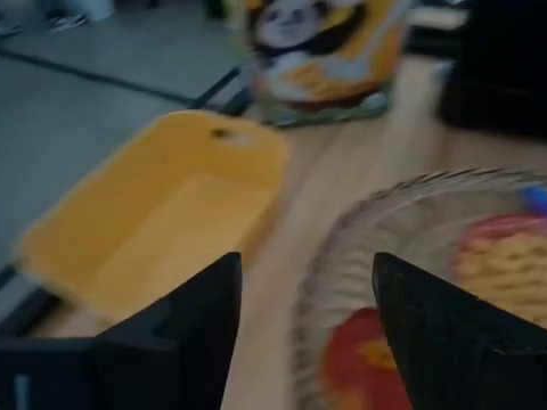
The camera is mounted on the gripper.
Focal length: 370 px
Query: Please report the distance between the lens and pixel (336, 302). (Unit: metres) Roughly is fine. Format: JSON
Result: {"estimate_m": 0.3}
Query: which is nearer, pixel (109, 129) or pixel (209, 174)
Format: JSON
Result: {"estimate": "pixel (209, 174)"}
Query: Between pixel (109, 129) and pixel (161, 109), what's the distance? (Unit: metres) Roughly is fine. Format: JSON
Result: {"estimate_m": 0.3}
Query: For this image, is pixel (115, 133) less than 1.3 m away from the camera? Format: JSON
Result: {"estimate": false}
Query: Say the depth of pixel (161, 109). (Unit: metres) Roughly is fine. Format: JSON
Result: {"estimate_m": 2.1}
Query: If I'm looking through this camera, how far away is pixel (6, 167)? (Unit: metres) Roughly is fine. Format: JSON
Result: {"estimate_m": 1.8}
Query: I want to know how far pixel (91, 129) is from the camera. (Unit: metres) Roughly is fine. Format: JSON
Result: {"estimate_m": 2.0}
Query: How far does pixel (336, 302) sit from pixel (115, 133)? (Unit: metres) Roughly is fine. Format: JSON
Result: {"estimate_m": 2.0}
